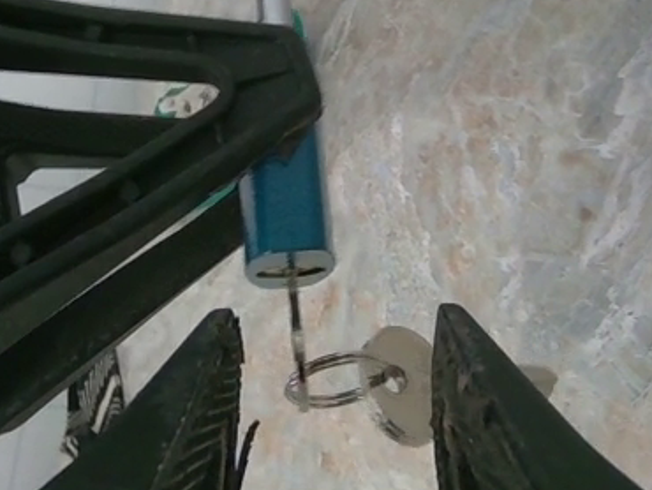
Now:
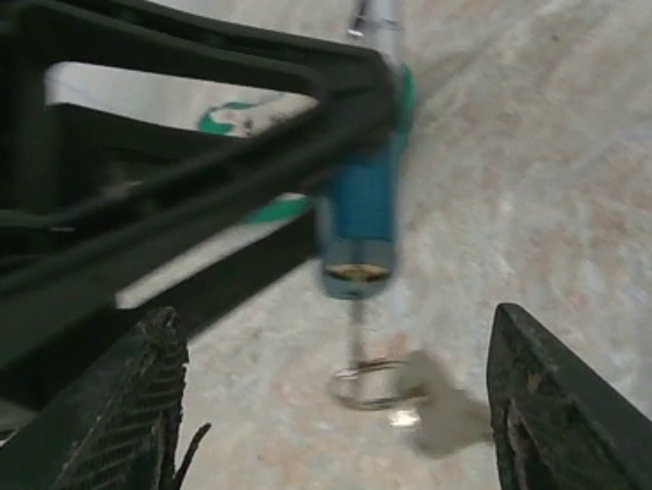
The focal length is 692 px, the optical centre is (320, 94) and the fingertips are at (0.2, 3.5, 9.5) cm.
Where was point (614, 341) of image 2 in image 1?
[499, 245]
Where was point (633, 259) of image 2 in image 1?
[505, 153]
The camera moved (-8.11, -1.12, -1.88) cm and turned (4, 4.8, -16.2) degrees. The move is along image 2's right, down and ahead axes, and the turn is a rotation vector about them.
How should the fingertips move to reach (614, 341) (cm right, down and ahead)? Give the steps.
In image 1: (499, 245)
Lens distortion: small
Without the rotation = (499, 245) rotated by (-4, -4.8, 16.2) degrees = (386, 330)
Shift in x = 386 - 614 = -228 px
Pixels from centre = 386 - 320 = 66 px
Depth = (focal length · move right - pixels from centre · move ahead) / shift = (692 · (-8.11) - 66 · (-1.88)) / (-228) = (-5612.12 - (-124.08)) / (-228) = -5488.04 / (-228) = 24.1 cm
Right of the camera = (x - centre x) · depth / focal length = (614 - 320) · 24.1 / 692 = 10.2 cm
Down from the camera = (y - centre y) · depth / focal length = (341 - 94) · 24.1 / 692 = 8.6 cm
Offset = (right, down, depth) - fingertips = (10.2, 8.6, 24.1) - (0.2, 3.5, 9.5) = (10.0, 5.1, 14.6) cm
Between the fingers? no
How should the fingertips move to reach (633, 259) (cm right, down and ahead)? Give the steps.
In image 1: (505, 153)
Lens distortion: small
Without the rotation = (505, 153) rotated by (-4, -4.8, 16.2) degrees = (416, 241)
Shift in x = 416 - 633 = -217 px
Pixels from centre = 416 - 320 = 96 px
Depth = (focal length · move right - pixels from centre · move ahead) / shift = (692 · (-8.11) - 96 · (-1.88)) / (-217) = (-5612.12 - (-180.48)) / (-217) = -5431.64 / (-217) = 25.0 cm
Right of the camera = (x - centre x) · depth / focal length = (633 - 320) · 25.0 / 692 = 11.3 cm
Down from the camera = (y - centre y) · depth / focal length = (259 - 94) · 25.0 / 692 = 6.0 cm
Offset = (right, down, depth) - fingertips = (11.3, 6.0, 25.0) - (0.2, 3.5, 9.5) = (11.1, 2.5, 15.5) cm
Between the fingers? no
